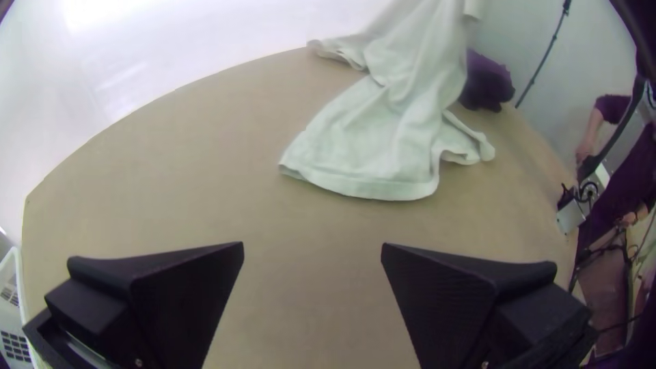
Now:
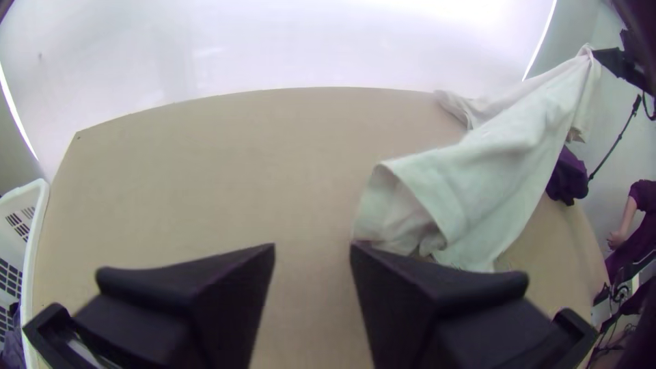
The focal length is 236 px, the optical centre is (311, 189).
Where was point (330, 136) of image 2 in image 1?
[195, 126]
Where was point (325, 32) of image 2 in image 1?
[191, 31]
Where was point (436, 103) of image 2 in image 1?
[314, 55]
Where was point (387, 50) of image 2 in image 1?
[257, 23]
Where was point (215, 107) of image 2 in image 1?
[111, 136]
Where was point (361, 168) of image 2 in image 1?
[220, 145]
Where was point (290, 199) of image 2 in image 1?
[163, 192]
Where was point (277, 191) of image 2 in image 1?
[154, 189]
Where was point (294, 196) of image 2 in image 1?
[165, 188]
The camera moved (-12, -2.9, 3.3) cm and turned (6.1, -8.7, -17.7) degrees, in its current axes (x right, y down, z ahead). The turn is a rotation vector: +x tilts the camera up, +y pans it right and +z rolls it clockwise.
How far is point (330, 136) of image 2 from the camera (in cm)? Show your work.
Same point in image 1: (195, 126)
Lens distortion: too large to triangulate
Estimated depth ≈ 31.5 cm
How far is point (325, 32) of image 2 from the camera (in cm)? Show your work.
Same point in image 1: (191, 31)
Lens distortion: too large to triangulate
Estimated depth ≈ 41.3 cm
